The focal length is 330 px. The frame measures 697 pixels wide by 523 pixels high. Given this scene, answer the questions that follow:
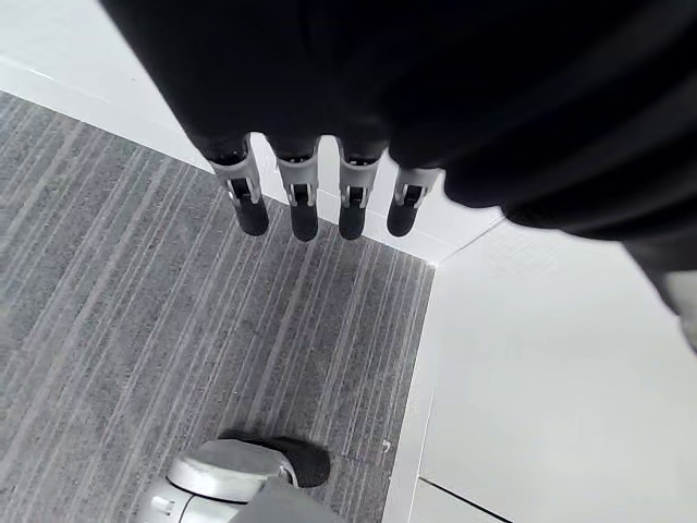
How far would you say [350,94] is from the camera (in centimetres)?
6.8

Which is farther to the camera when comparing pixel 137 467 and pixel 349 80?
pixel 137 467

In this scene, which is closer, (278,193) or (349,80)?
(349,80)

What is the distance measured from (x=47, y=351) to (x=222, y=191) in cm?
39.9

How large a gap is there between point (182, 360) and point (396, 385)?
0.397 m

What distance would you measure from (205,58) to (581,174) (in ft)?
0.252

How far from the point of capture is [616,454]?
0.250m

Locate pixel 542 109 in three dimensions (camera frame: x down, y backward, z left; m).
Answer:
(-0.028, -0.059, -0.033)

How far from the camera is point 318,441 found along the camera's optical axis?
1.936 ft

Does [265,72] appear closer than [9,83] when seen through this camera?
Yes

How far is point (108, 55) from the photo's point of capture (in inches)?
19.46

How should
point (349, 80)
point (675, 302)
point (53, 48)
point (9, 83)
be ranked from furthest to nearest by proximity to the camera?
point (9, 83) → point (53, 48) → point (675, 302) → point (349, 80)

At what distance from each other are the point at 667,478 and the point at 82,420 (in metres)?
0.715

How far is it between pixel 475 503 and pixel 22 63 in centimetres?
95.5

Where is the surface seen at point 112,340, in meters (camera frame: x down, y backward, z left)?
(0.122, -0.560, 0.413)

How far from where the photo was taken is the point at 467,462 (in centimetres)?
41.6

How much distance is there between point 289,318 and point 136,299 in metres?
0.267

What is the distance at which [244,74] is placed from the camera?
0.214ft

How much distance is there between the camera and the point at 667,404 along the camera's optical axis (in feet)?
0.757

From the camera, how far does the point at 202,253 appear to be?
0.635m

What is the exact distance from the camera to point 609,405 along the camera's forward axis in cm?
27.0

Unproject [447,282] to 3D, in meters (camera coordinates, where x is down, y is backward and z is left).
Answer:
(0.028, -0.666, -0.182)

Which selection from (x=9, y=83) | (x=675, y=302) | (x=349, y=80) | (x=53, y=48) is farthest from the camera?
(x=9, y=83)
